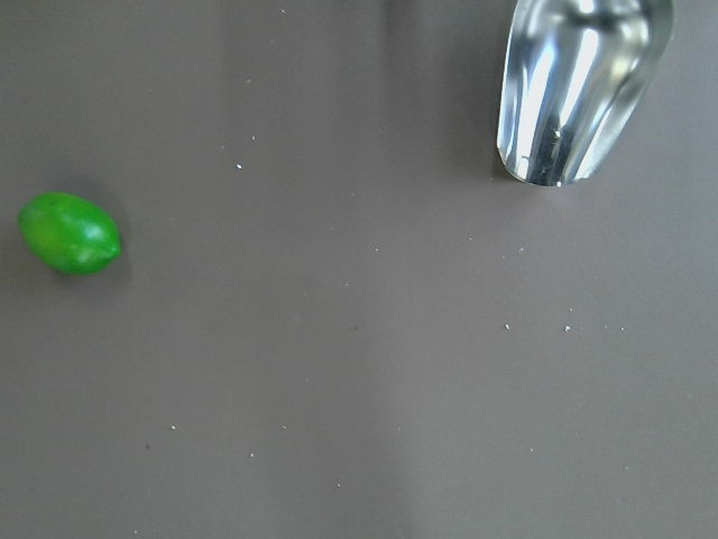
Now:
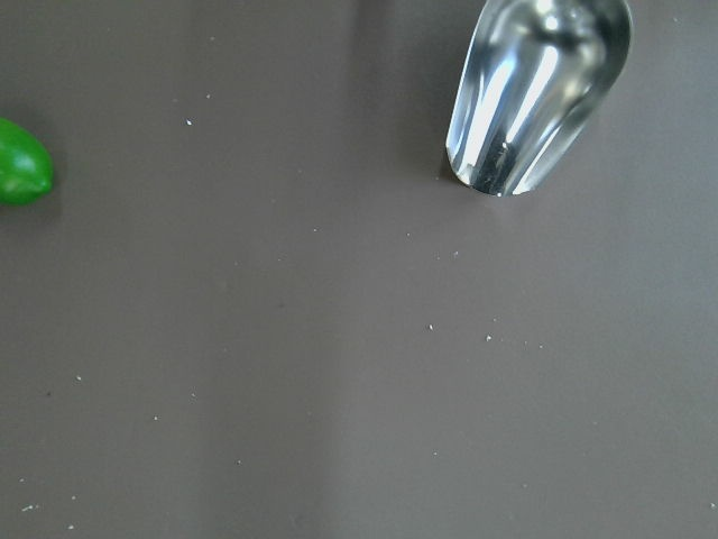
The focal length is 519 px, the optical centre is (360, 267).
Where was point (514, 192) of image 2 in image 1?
[573, 179]
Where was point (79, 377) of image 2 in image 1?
[174, 426]
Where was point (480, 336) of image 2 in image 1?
[558, 327]
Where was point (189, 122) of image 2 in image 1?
[239, 166]
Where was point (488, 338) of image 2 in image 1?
[567, 328]
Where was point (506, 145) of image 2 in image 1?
[559, 133]
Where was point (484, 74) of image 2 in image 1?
[526, 67]
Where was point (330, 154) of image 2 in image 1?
[380, 172]
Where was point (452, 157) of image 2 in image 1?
[506, 154]
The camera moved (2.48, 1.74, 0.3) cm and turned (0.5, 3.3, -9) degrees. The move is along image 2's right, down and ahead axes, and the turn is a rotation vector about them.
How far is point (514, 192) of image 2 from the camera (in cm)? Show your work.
Same point in image 1: (573, 179)
Lens distortion: small
With the camera's turn undone = (573, 179) rotated by (-0.5, -3.3, 9) degrees = (549, 217)
Disparity in x = 549 - 514 = 35 px
Pixels from centre = 549 - 360 = 189 px
Depth = (focal length * move right - pixels from centre * move ahead) / disparity = (519 * 2.48 - 189 * 0.3) / 35 = (1287.12 - 56.7) / 35 = 1230.42 / 35 = 35.2 cm
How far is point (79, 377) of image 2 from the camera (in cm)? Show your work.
Same point in image 1: (174, 426)
Lens distortion: small
With the camera's turn undone = (174, 426) rotated by (-0.5, -3.3, 9) degrees = (115, 401)
Disparity in x = 115 - 79 = 36 px
Pixels from centre = 115 - 360 = -245 px
Depth = (focal length * move right - pixels from centre * move ahead) / disparity = (519 * 2.48 - (-245) * 0.3) / 36 = (1287.12 - (-73.5)) / 36 = 1360.62 / 36 = 37.8 cm
